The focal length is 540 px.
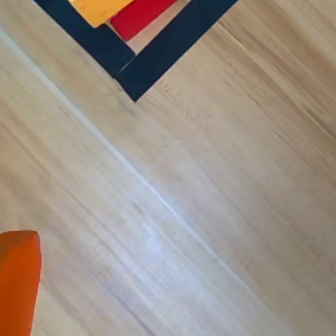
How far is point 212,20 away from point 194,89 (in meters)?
0.042

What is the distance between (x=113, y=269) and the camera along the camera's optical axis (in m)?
0.327

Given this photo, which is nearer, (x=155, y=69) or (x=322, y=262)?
(x=322, y=262)

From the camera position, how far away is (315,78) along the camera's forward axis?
1.034 feet

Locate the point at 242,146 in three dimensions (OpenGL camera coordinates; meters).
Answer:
(0.044, 0.013, -0.319)

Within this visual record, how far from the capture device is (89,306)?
328mm

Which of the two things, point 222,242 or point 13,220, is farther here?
point 13,220

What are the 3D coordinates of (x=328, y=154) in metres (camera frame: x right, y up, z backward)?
(0.092, 0.008, -0.311)

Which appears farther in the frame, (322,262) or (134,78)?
(134,78)

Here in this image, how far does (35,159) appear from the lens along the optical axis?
339 mm

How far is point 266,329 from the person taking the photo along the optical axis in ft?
1.019

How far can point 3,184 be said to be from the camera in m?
0.341

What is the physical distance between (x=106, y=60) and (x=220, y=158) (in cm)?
9.1

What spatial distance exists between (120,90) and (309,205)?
5.15 inches

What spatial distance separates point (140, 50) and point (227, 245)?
12.7 centimetres

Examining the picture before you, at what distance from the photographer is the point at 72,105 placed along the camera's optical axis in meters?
0.337

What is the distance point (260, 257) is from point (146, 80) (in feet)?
0.411

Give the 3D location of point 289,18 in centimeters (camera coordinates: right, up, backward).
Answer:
(7.0, 8.6, -32.0)

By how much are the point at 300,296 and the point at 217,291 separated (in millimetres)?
48

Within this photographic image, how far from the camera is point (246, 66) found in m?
0.322

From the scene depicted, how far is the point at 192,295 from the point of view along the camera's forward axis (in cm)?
31.9
